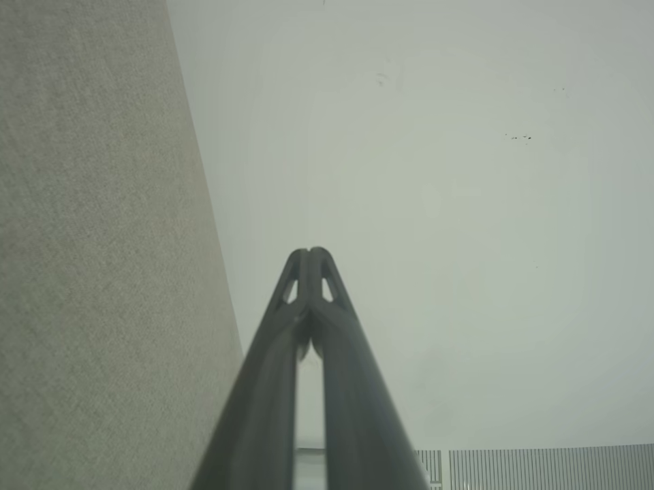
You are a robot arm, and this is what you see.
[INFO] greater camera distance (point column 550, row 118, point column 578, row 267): Point column 578, row 267.
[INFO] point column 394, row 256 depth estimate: 735 millimeters.
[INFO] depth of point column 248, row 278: 759 millimeters.
